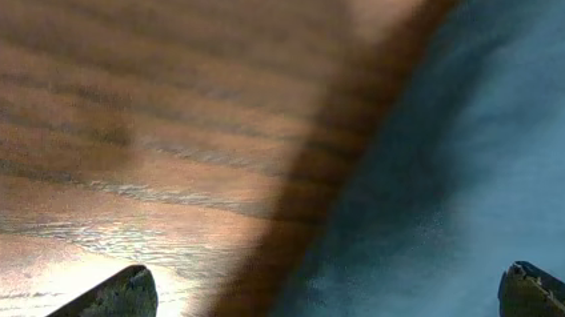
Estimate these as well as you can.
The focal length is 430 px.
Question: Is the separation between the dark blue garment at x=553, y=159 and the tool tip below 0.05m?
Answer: nope

